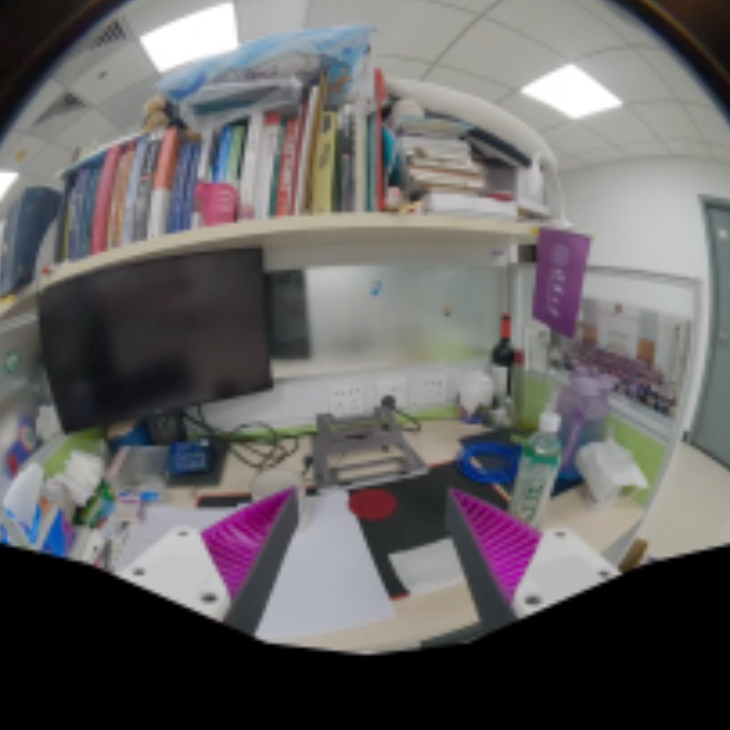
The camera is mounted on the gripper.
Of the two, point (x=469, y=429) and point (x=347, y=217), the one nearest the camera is point (x=347, y=217).
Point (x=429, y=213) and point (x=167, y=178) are 49.7 centimeters apart.
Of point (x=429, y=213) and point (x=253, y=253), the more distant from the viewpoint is point (x=253, y=253).
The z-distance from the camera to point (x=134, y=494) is 46.9 centimeters.
